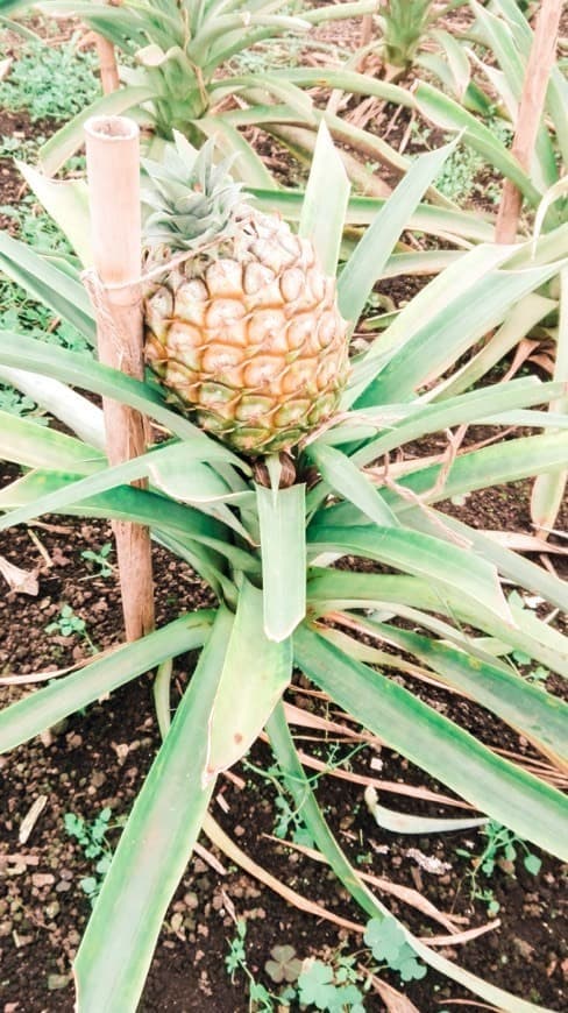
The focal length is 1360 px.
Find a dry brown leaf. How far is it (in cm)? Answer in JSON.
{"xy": [384, 885], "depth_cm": 123.8}
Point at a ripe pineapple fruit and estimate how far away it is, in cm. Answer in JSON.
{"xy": [238, 310], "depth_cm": 102.3}
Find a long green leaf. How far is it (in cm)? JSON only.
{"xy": [374, 206], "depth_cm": 162.7}
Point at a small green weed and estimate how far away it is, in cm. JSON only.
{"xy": [282, 798], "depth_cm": 127.6}
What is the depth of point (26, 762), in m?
1.29
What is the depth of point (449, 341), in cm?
113.5
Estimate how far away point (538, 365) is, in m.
1.82
